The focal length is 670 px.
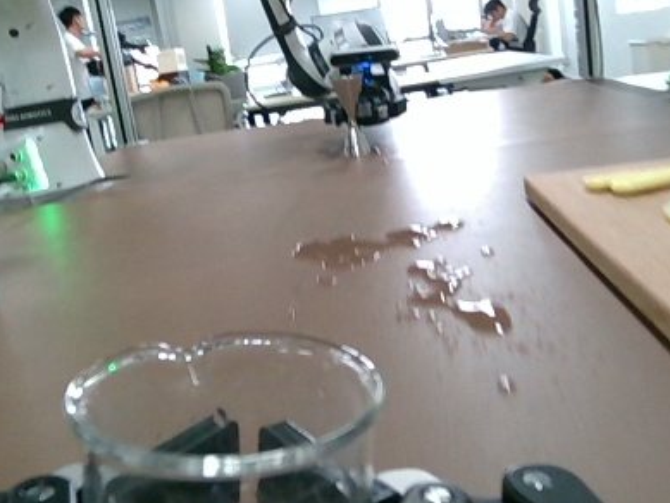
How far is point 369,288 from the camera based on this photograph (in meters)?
0.440

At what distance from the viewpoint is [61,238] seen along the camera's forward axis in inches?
28.24

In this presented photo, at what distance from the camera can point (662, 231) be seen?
0.412 metres

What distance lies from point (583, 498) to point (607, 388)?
193mm

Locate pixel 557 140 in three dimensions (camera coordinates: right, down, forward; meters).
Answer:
(0.286, -0.144, 0.866)

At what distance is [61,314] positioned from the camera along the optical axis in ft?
1.559

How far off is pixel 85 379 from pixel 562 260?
36.1 centimetres

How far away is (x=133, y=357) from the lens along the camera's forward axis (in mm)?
159

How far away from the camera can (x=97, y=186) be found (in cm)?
105.5

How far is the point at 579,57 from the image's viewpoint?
1.547m

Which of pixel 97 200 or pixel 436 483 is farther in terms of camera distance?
pixel 97 200

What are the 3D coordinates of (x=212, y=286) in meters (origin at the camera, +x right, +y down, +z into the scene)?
(-0.090, 0.025, 0.488)

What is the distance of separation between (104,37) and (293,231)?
1.273 meters

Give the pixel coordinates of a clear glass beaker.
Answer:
[219,467]

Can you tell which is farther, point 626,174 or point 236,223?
point 236,223

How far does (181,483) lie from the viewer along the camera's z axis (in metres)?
0.108

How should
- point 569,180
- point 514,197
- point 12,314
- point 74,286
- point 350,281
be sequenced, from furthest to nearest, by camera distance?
point 514,197 → point 569,180 → point 74,286 → point 12,314 → point 350,281

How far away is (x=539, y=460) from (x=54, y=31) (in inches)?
38.97
